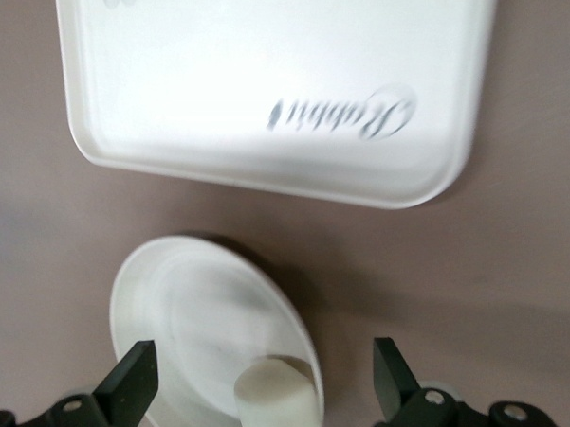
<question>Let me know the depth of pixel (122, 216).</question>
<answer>The camera is 316 mm from pixel (122, 216).</answer>
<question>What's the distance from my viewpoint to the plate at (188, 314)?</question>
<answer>Somewhere near 296 mm.</answer>
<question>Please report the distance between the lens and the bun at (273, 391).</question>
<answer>Roughly 238 mm from the viewpoint.</answer>
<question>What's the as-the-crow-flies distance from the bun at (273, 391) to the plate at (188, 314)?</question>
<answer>Just about 97 mm.</answer>
